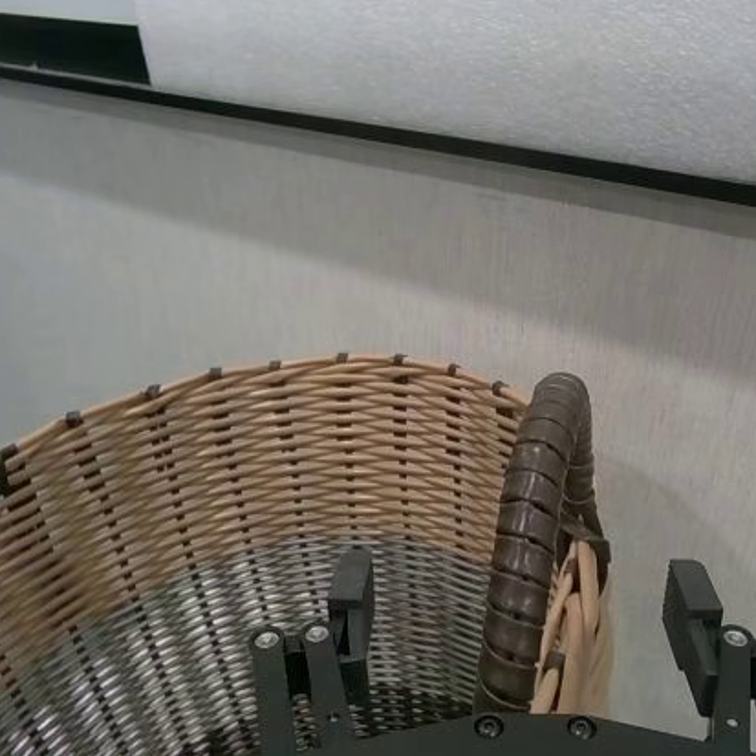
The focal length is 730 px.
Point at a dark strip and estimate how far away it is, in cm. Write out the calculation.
Position in the image: (30, 43)
Edge pixels: (14, 65), (20, 16)
Size in pixels = sqrt((20 - 14)^2 + (65 - 16)^2) = 49 px
True size ≈ 4.9 cm
Distance from the camera = focal length * true size / size in pixels = 730 * 4.9 / 49 = 73.0 cm
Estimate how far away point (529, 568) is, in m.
0.147
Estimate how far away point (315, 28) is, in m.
0.488
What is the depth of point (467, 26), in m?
0.427
